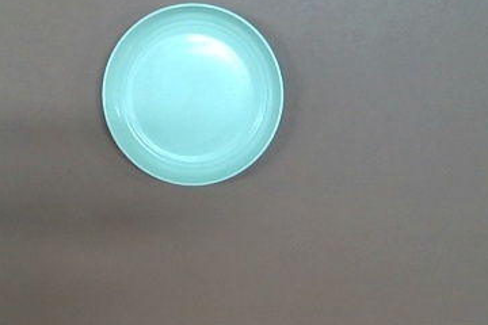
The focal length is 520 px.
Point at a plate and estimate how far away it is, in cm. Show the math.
Position in the image: (194, 79)
Endpoints: (102, 94), (282, 94)
Apparent size = 282 - 102 = 180 px
Real size ≈ 20.3 cm
Distance from the camera = focal length · real size / apparent size = 520 · 20.3 / 180 = 58.6 cm
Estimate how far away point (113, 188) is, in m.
0.633
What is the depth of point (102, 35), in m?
0.586
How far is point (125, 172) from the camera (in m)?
0.628
